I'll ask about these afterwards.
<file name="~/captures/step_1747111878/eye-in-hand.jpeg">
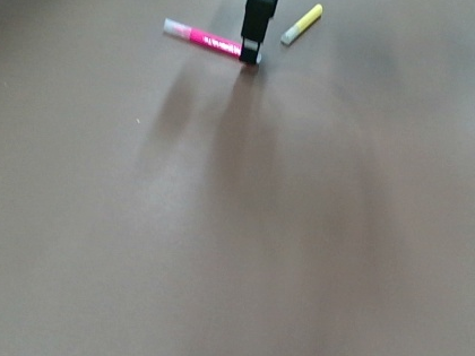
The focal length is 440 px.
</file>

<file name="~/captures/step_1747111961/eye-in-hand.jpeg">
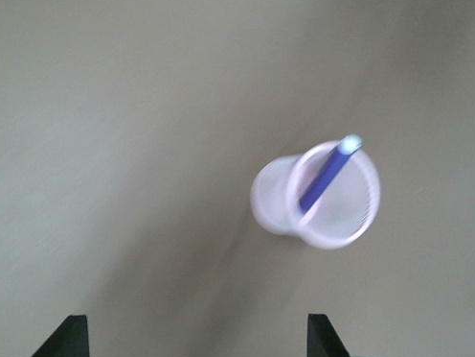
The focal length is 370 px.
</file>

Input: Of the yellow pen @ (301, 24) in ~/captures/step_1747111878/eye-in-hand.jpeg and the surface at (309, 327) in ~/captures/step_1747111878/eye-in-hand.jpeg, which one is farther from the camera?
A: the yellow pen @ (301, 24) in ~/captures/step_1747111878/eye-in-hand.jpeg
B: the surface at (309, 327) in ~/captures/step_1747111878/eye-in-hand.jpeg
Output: A
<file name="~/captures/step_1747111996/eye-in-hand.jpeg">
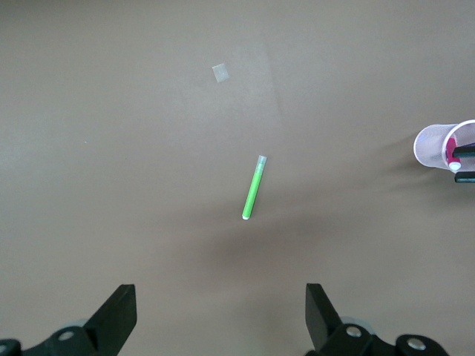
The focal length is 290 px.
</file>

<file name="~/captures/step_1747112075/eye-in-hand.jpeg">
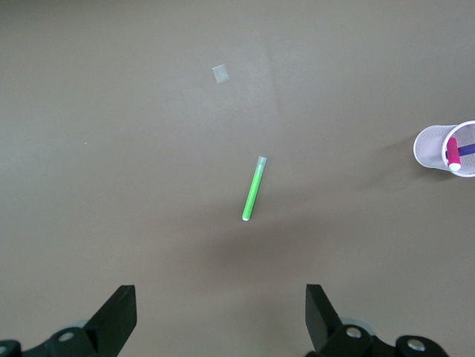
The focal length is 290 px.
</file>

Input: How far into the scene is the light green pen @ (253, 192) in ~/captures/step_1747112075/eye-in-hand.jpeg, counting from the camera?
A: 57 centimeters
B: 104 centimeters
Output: A
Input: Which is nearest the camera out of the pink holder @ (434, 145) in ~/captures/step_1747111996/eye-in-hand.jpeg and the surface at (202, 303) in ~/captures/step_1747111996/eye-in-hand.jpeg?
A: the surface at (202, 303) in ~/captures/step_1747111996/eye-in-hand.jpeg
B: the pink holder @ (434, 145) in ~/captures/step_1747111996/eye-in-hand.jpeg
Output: B
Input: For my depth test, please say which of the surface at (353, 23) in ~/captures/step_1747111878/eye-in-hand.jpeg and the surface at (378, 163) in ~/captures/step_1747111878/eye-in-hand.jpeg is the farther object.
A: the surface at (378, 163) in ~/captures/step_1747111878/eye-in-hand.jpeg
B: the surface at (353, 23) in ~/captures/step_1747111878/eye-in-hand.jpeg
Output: B
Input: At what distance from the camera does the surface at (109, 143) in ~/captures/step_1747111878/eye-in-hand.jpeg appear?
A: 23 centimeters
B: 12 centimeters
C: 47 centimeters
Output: C
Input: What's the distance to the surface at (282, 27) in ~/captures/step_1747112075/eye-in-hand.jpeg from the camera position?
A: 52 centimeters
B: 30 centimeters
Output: A
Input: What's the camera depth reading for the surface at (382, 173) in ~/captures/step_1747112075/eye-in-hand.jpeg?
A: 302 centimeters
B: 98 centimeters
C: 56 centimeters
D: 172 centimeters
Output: C
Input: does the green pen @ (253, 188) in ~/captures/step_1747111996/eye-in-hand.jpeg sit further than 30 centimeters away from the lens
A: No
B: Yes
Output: B
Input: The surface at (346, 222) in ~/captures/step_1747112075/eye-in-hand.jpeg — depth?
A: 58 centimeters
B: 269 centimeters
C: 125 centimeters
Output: A
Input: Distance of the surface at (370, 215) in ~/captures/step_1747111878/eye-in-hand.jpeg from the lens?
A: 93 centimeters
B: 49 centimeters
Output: B
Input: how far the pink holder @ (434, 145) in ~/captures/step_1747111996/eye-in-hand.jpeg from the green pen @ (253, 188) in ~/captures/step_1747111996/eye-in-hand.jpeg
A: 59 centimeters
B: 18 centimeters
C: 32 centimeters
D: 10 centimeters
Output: C
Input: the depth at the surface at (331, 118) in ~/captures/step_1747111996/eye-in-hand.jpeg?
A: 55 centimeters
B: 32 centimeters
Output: A
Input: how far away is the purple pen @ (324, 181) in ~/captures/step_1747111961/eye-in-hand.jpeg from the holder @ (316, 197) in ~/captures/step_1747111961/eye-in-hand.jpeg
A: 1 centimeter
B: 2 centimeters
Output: B
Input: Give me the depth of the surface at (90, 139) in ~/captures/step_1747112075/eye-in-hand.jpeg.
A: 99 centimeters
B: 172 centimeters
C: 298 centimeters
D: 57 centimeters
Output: D
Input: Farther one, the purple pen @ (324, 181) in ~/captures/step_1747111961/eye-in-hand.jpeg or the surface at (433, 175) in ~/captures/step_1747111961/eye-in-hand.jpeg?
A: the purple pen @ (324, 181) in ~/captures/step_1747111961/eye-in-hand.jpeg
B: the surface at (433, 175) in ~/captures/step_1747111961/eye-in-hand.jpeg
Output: B
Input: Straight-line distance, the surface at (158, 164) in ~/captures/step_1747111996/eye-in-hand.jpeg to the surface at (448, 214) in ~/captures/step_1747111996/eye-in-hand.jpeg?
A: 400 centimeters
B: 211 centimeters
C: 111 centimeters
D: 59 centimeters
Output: D
